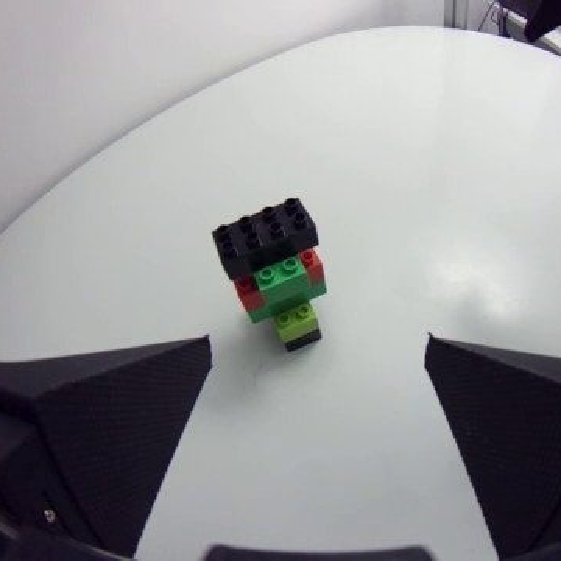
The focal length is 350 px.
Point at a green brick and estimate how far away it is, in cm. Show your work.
Pixel: (295, 321)
Opposite edges: (278, 329), (316, 314)
Span in pixels = √((316 - 278)² + (329 - 314)²) = 41 px
Physical span ≈ 3.1 cm
Depth = focal length × physical span / span in pixels = 350 × 3.1 / 41 = 26.5 cm
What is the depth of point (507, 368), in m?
0.06
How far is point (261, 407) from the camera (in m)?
0.26
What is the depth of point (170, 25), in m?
0.55
